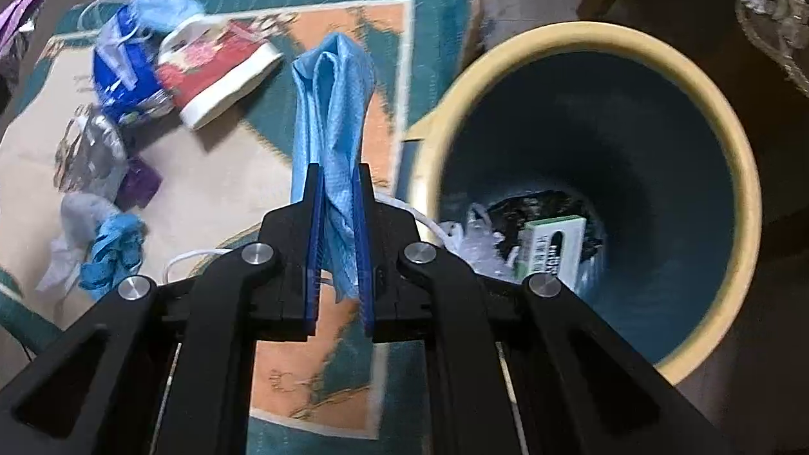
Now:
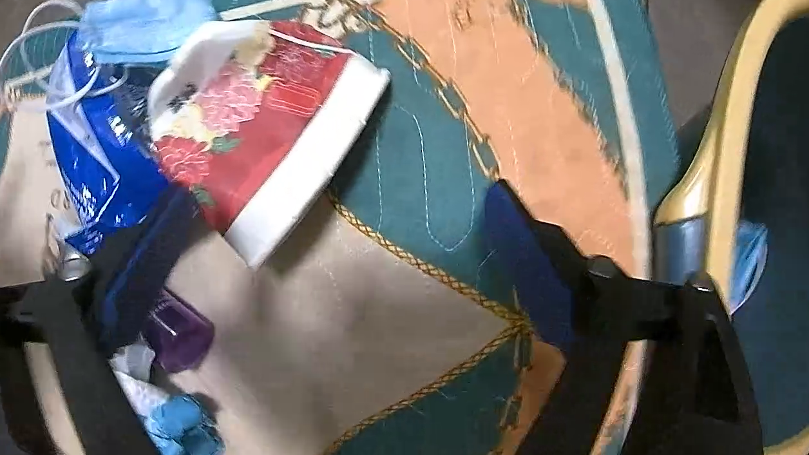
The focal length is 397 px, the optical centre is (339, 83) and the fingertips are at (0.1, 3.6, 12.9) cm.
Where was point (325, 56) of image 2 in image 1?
[252, 40]
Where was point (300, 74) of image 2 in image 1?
[237, 46]
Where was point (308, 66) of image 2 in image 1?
[242, 43]
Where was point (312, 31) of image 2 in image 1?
[250, 28]
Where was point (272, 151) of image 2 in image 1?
[212, 77]
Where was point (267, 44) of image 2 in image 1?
[225, 29]
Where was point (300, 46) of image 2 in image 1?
[241, 32]
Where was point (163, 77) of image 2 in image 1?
[171, 34]
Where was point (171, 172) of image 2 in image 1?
[164, 79]
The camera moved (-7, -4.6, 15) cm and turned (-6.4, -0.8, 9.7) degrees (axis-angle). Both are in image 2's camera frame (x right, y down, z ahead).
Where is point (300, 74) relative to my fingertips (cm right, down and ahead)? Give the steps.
Match in image 1: (237, 46)
Lens distortion: too large to triangulate
Depth by eye ≈ 16.0 cm
Right of the camera = (x - centre x) · depth / focal length = (300 - 339) · 16.0 / 397 = -1.6 cm
Down from the camera = (y - centre y) · depth / focal length = (74 - 83) · 16.0 / 397 = -0.4 cm
From the fingertips = (right, down, depth) - fingertips = (-1.6, -0.4, 16.0) - (0.1, 3.6, 12.9) = (-1.7, -4.0, 3.1) cm
Between the fingers? no
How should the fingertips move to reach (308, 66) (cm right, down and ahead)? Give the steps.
Match in image 1: (242, 43)
Lens distortion: too large to triangulate
Depth by eye ≈ 16.2 cm
Right of the camera = (x - centre x) · depth / focal length = (308 - 339) · 16.2 / 397 = -1.3 cm
Down from the camera = (y - centre y) · depth / focal length = (66 - 83) · 16.2 / 397 = -0.7 cm
From the fingertips = (right, down, depth) - fingertips = (-1.3, -0.7, 16.2) - (0.1, 3.6, 12.9) = (-1.4, -4.3, 3.3) cm
Between the fingers? no
